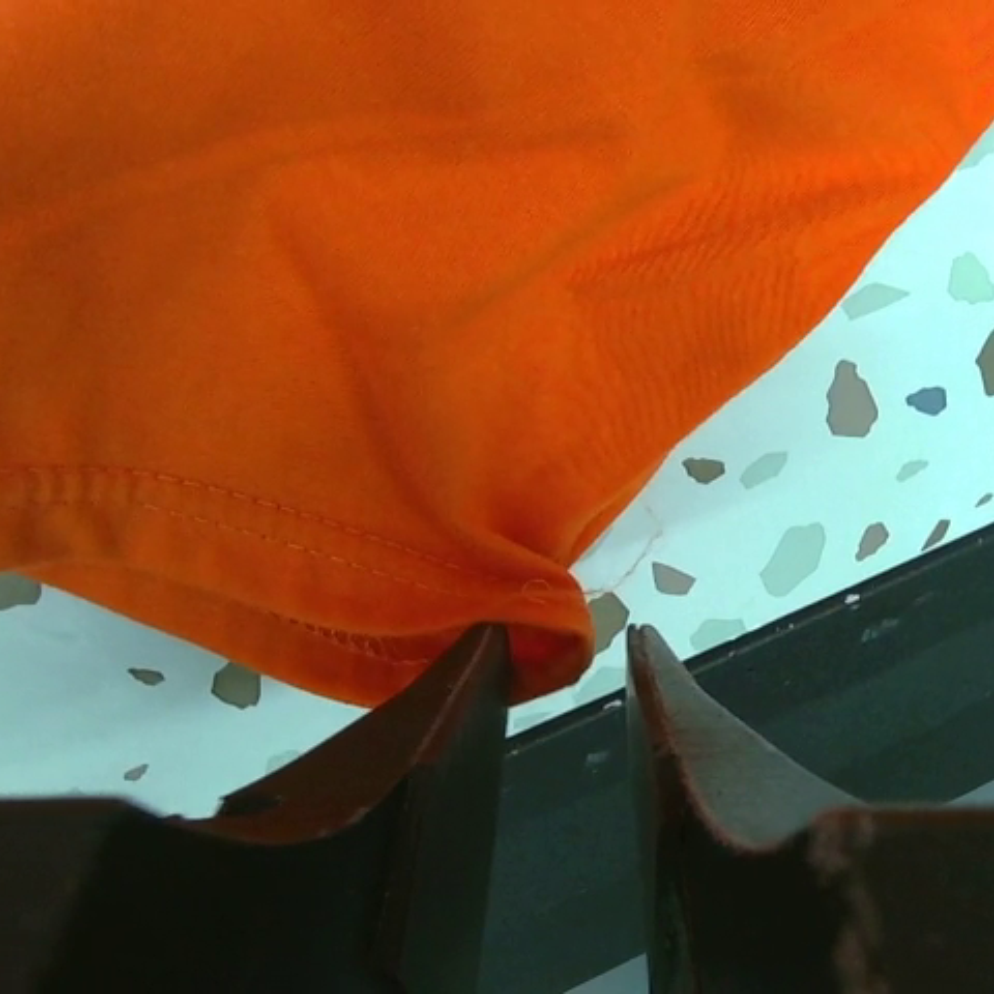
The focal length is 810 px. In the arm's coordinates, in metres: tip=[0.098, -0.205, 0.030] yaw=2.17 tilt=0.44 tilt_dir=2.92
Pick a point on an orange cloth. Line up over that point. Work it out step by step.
Orange cloth: pixel (336, 301)
Where the gripper would land: (556, 618)
Offset right in the image ≈ -0.030 m
Offset up in the image ≈ 0.061 m
Image right, in the arm's axes = (cos(yaw), sin(yaw)) = (cos(2.17), sin(2.17)) = (-0.564, 0.826)
Image up, in the arm's axes = (-sin(yaw), cos(yaw)) = (-0.826, -0.564)
Move = offset right × image right + offset up × image up = -0.030 × (-0.564, 0.826) + 0.061 × (-0.826, -0.564) = (-0.033, -0.059) m
New position = tip + move = (0.098, -0.205) + (-0.033, -0.059) = (0.065, -0.264) m
Length of the move = √((-0.033)² + (-0.059)²) = 0.068 m
Lined up to begin with (within 0.02 m)? 0.068 ≥ 0.02, so no
